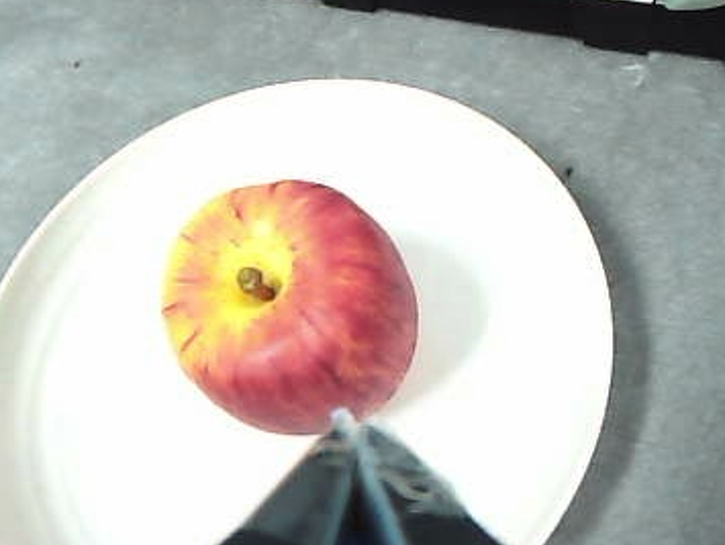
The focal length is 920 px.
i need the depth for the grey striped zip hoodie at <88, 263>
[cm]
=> Grey striped zip hoodie not visible
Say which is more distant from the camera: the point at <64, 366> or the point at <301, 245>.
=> The point at <64, 366>
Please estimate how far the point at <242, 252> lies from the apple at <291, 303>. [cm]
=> About 2.2 centimetres
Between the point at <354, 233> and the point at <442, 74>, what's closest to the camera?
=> The point at <354, 233>
